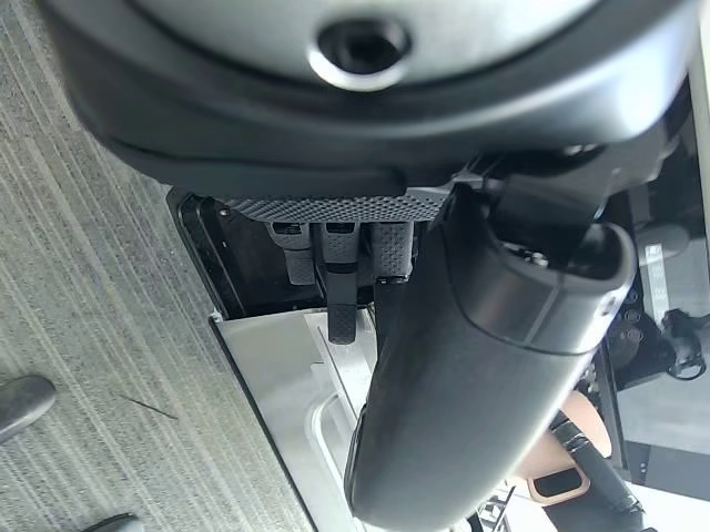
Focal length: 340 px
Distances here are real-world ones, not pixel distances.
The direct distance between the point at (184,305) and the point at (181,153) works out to 65.1 cm.
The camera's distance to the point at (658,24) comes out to 4.1 cm.
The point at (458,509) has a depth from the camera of 8.2 cm.
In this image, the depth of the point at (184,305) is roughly 62.4 cm.
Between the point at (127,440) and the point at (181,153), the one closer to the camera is the point at (181,153).
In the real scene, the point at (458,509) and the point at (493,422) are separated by 3.2 cm, point to point.
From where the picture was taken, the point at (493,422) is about 6.7 cm away.
